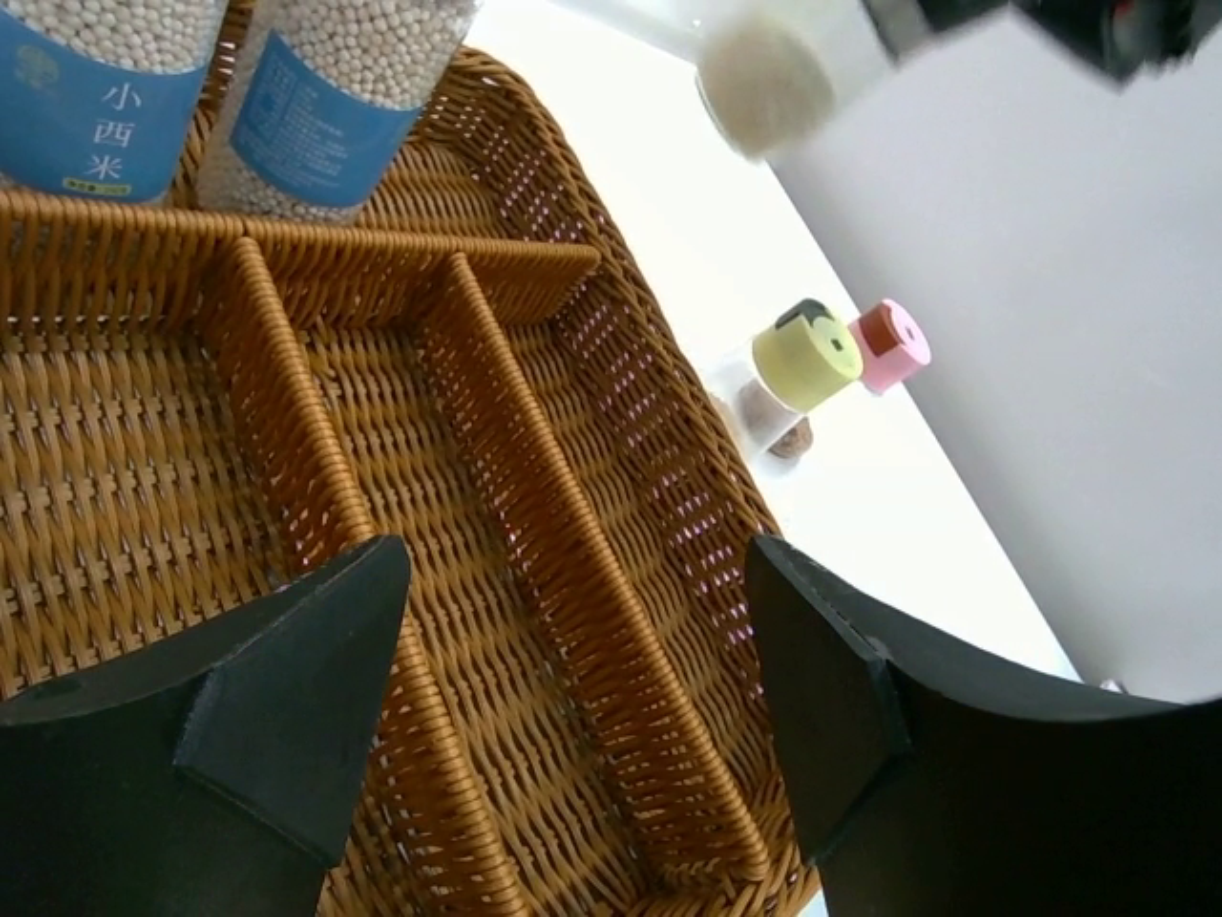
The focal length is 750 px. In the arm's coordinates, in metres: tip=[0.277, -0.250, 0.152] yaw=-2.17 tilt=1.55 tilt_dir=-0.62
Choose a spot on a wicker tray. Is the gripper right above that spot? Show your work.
Wicker tray: pixel (575, 763)
Spot straight below the gripper: (399, 678)
Error right in the picture ≈ 0.093 m
Error up in the picture ≈ 0.005 m (as if seen from straight overhead; perspective puts the point's pixel below the landing spot)
Picture right, in the arm's axes = (cos(yaw), sin(yaw)) = (cos(-2.17), sin(-2.17)) = (-0.564, -0.826)
Picture up, in the arm's axes = (-sin(yaw), cos(yaw)) = (0.826, -0.564)
Move = error right · picture right + error up · picture up = 0.093 · (-0.564, -0.826) + 0.005 · (0.826, -0.564) = (-0.048, -0.080) m
Goal = tip + move = (0.277, -0.250) + (-0.048, -0.080) = (0.229, -0.330) m
Length of the move = √((-0.048)² + (-0.080)²) = 0.093 m
Lined up (within 0.02 m)? 0.093 ≥ 0.02, so no
